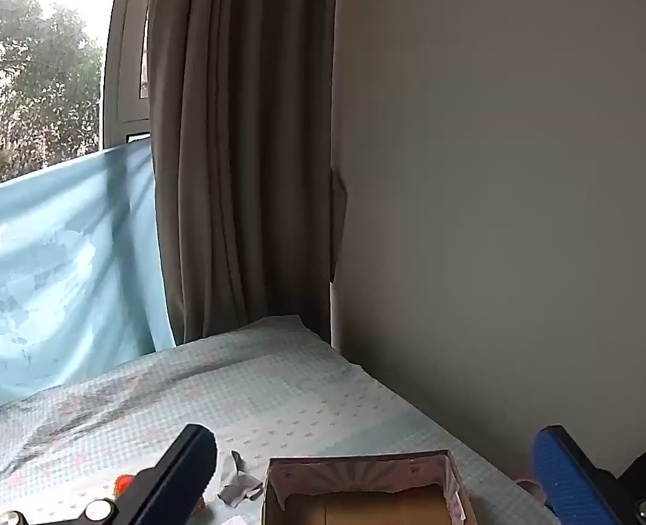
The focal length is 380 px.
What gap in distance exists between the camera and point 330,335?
50.81 inches

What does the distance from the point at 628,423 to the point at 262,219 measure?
1113mm

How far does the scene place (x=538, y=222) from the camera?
61.3 cm

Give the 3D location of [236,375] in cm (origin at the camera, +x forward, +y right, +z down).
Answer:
(92.5, -23.1, 28.5)

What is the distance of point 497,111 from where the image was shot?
0.65m

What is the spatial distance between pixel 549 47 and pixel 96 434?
125.5cm

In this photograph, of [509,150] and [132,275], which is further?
[132,275]

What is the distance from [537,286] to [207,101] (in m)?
0.92

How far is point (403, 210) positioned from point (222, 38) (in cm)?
70.6

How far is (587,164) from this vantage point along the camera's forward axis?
510mm

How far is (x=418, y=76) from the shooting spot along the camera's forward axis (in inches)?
32.06

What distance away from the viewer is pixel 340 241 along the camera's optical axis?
3.886ft

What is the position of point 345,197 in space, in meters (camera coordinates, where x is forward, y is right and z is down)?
(1.133, 0.064, -0.198)

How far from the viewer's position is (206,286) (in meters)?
1.07

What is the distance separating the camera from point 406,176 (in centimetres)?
90.4

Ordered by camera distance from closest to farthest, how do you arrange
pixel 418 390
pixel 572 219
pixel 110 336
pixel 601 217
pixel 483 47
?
pixel 601 217, pixel 572 219, pixel 483 47, pixel 418 390, pixel 110 336

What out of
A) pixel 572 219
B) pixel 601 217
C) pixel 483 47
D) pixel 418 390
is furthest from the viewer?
pixel 418 390

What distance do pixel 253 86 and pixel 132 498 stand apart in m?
1.11

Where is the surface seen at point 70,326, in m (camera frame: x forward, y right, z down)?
(1.031, -0.850, 0.167)

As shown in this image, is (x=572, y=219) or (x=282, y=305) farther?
(x=282, y=305)

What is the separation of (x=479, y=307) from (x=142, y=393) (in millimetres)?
835

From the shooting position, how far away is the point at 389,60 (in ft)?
2.90

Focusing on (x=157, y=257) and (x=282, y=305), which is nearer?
(x=157, y=257)
